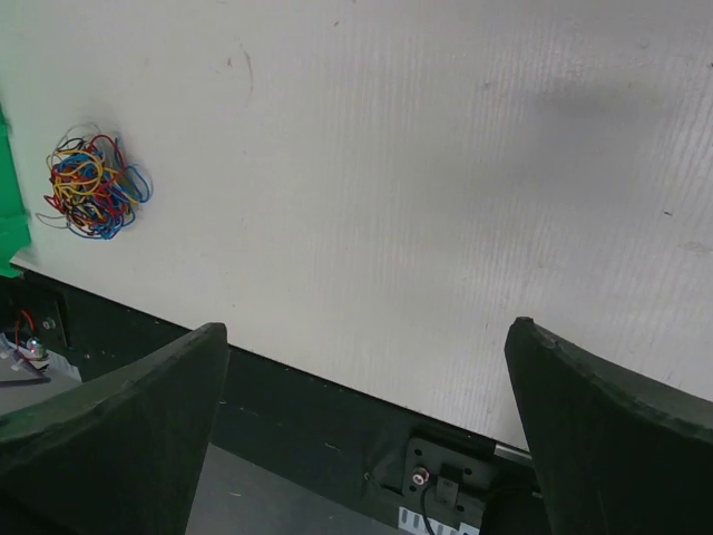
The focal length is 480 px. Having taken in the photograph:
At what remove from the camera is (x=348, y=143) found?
12.25 inches

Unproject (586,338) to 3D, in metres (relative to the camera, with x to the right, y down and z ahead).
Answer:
(0.139, 0.043, 0.286)

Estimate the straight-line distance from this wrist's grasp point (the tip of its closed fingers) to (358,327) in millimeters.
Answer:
213

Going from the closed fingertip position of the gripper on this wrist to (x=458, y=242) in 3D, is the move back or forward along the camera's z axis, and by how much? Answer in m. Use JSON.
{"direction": "forward", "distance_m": 0.152}

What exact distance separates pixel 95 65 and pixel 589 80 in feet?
1.198

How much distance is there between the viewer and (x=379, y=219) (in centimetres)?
32.0

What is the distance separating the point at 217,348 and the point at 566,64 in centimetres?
22.0

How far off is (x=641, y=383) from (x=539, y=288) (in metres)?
0.207

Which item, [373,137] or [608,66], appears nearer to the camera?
[608,66]

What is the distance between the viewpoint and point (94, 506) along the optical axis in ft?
0.255

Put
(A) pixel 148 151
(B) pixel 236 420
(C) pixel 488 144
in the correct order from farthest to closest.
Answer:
(B) pixel 236 420 → (A) pixel 148 151 → (C) pixel 488 144

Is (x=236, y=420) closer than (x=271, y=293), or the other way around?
(x=271, y=293)

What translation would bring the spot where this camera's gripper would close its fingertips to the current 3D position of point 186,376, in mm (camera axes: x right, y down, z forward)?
(-42, 9, -34)

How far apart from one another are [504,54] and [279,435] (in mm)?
365

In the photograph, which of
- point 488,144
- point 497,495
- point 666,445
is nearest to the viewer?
point 666,445

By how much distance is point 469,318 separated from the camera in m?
0.317

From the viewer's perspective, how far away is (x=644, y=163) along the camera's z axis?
0.241 m

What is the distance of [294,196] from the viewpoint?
13.56 inches

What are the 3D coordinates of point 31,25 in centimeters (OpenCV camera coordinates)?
(-27.0, -20.1, 40.2)

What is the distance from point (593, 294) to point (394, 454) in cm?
20.8

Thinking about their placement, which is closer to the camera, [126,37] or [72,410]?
[72,410]

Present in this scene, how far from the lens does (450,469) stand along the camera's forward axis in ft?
1.189

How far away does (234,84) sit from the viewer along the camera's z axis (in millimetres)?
334

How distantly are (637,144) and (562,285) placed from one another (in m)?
0.087

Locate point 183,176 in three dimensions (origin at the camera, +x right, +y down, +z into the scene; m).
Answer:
(-0.140, -0.073, 0.385)

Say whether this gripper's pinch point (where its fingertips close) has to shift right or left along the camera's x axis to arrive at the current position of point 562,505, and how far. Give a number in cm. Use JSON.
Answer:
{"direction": "right", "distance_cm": 4.5}

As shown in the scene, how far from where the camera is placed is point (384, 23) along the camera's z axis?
274 mm
